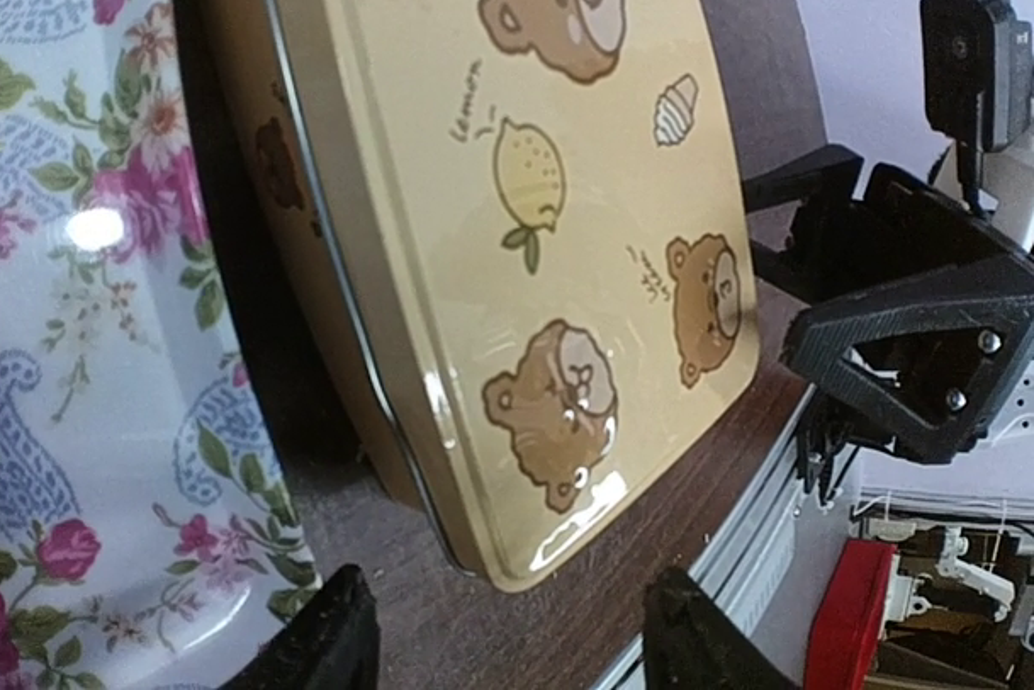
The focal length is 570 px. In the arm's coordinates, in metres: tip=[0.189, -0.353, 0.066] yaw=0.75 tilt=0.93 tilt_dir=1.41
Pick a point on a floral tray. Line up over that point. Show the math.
Floral tray: pixel (126, 546)
Going straight down, the gripper lands at: (464, 576)
Gap right in the picture: about -0.056 m
Gap up in the picture: about 0.003 m
Picture right, in the arm's axes = (cos(yaw), sin(yaw)) = (cos(0.75), sin(0.75)) = (0.732, 0.682)
Picture up, in the arm's axes = (-sin(yaw), cos(yaw)) = (-0.682, 0.732)
Move = gap right * picture right + gap up * picture up = -0.056 * (0.732, 0.682) + 0.003 * (-0.682, 0.732) = (-0.043, -0.036) m
Goal = tip + move = (0.189, -0.353) + (-0.043, -0.036) = (0.146, -0.389) m
Length of the move = sqrt((-0.043)^2 + (-0.036)^2) = 0.056 m
Lined up before the move (within 0.02 m)? 0.056 >= 0.02, so no
